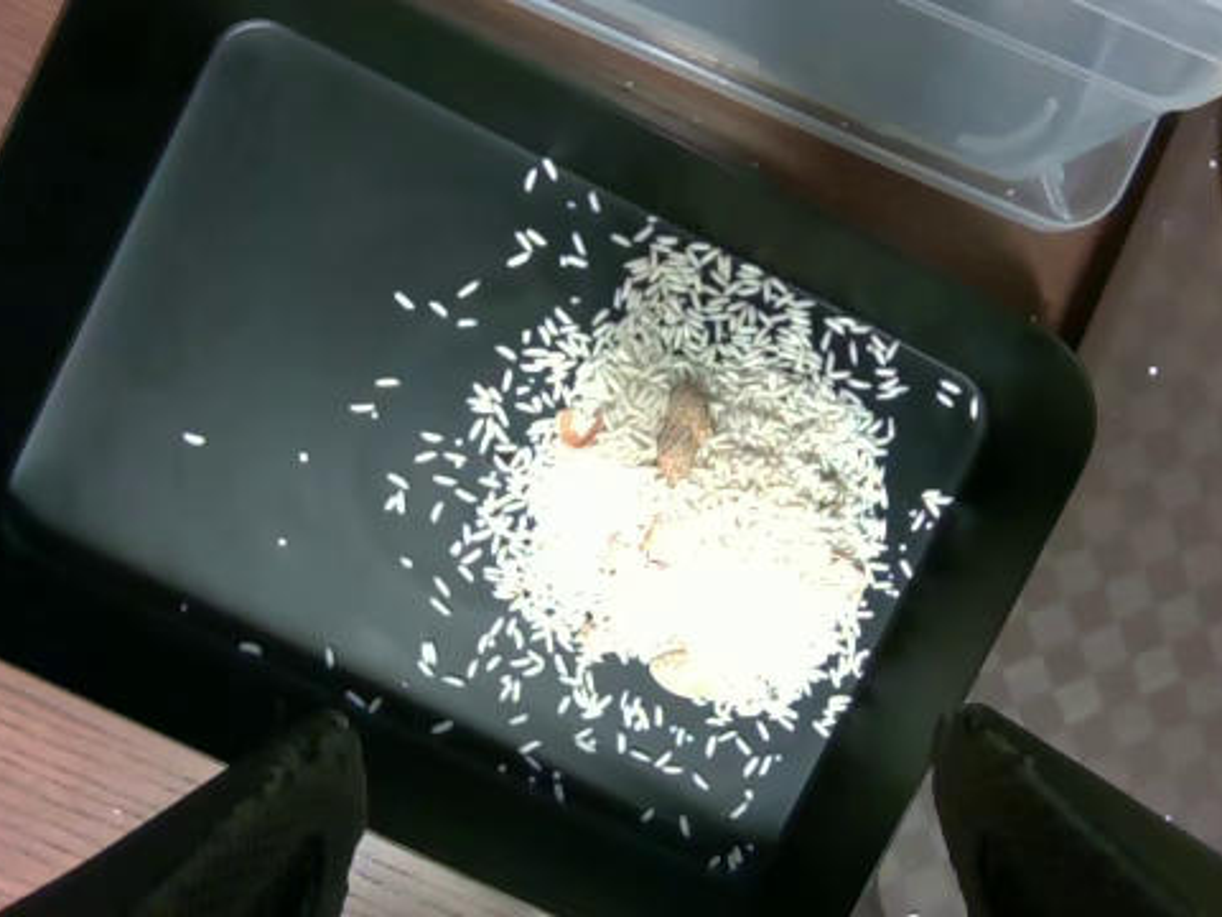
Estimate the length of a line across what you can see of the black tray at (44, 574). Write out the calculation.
True size: about 17.5 cm
Opposite edges: (356, 690), (628, 123)
Size in pixels = sqrt((628 - 356)^2 + (690 - 123)^2) = 629 px
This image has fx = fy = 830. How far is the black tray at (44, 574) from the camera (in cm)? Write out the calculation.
Distance from the camera = focal length * true size / size in pixels = 830 * 17.5 / 629 = 23.1 cm
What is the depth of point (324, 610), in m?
0.239
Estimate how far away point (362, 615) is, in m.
0.240
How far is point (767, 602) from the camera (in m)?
0.242
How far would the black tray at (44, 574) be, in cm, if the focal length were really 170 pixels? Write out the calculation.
Distance from the camera = focal length * true size / size in pixels = 170 * 17.5 / 629 = 4.7 cm
